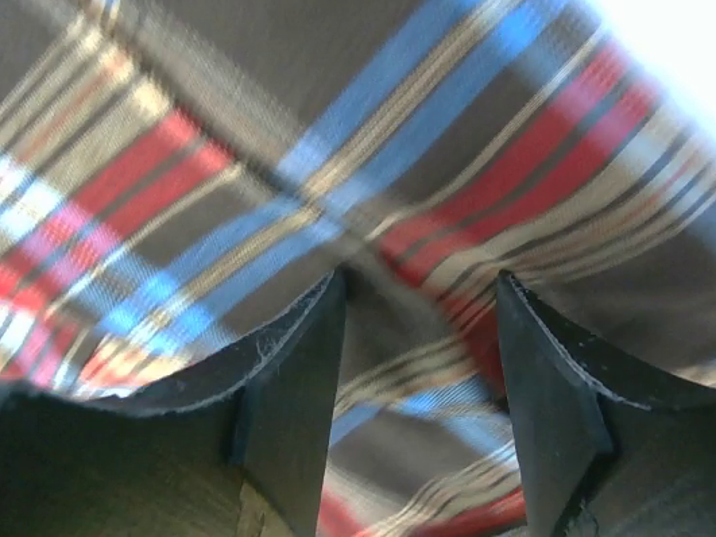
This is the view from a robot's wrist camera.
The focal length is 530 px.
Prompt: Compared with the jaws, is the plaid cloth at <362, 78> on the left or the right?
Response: My answer: left.

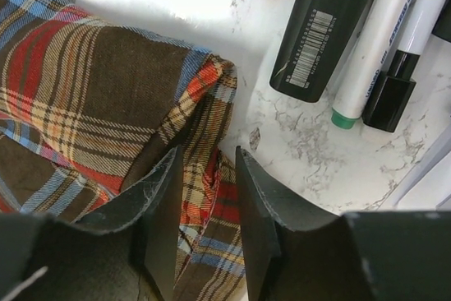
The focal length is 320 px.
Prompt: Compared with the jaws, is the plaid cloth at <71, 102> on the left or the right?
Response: My answer: left.

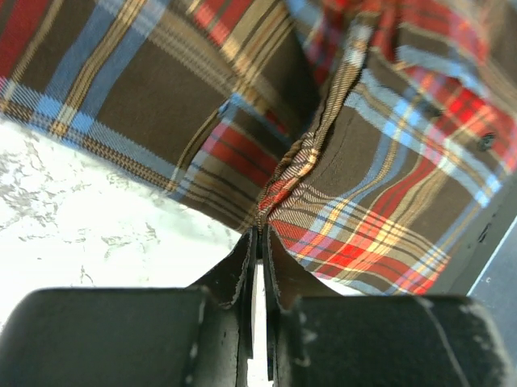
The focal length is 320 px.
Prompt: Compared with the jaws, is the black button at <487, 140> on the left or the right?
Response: My answer: right.

